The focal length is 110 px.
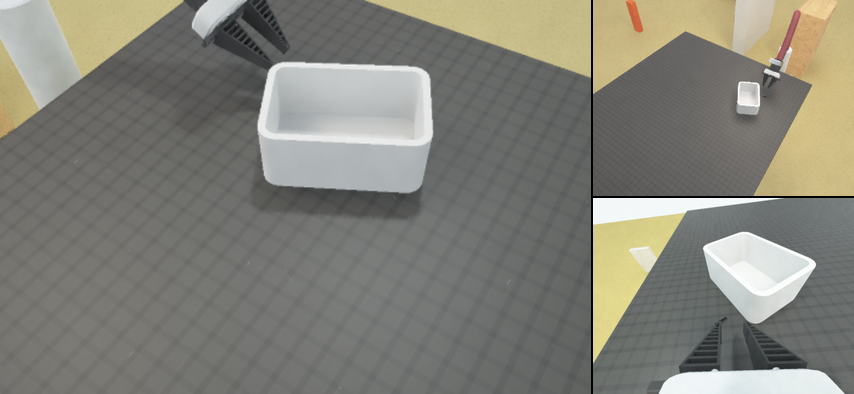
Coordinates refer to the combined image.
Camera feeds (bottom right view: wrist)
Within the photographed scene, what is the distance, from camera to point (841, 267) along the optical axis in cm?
25.4

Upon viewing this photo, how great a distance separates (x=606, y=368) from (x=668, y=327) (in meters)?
0.10

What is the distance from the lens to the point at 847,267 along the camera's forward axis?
0.25 m

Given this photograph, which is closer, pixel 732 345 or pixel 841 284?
pixel 732 345

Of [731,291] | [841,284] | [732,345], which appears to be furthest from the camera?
[841,284]

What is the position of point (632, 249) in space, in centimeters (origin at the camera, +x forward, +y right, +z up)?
(134.0, -112.9, 57.3)

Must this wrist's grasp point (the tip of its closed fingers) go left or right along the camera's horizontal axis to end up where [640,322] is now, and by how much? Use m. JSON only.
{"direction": "left", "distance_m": 0.170}

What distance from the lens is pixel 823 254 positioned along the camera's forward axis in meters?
0.29

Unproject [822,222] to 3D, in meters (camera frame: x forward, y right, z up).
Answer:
(0.428, 0.391, 0.291)

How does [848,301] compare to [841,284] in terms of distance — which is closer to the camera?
[848,301]

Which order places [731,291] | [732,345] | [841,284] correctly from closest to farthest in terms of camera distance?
[732,345] → [731,291] → [841,284]

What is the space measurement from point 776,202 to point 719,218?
0.41 meters

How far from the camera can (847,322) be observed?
6.78 inches

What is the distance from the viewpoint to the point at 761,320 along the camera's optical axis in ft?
0.59

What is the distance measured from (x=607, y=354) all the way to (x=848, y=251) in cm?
57.7

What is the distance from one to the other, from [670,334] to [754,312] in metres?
0.15

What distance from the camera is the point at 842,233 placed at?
13.97 inches

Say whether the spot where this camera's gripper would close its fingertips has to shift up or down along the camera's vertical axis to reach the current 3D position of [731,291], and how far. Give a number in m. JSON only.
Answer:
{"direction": "up", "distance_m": 0.047}

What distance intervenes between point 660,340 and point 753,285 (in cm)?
20.4

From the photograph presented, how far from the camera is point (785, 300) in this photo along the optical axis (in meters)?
0.18

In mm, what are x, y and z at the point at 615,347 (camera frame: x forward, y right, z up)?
(180, -180, -85)

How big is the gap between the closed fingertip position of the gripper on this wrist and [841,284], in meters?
0.25

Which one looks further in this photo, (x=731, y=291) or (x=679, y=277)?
(x=679, y=277)

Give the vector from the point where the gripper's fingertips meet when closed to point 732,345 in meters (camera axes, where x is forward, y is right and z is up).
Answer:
(0.030, 0.002, -0.036)

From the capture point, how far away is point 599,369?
0.16m

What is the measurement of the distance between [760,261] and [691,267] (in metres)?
0.19

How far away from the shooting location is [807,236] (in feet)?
1.20
